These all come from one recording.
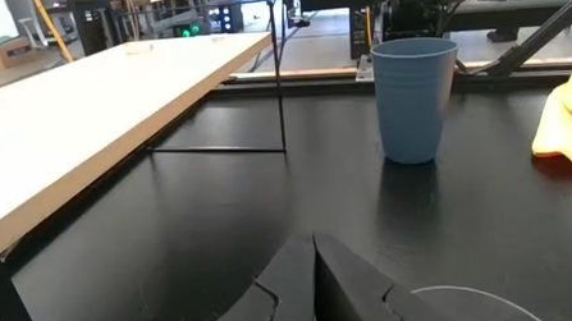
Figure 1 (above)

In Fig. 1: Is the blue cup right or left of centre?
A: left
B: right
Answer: B
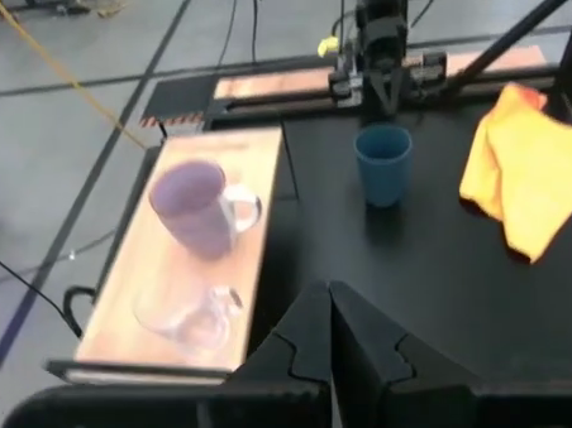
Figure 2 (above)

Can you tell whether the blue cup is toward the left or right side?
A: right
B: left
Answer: A
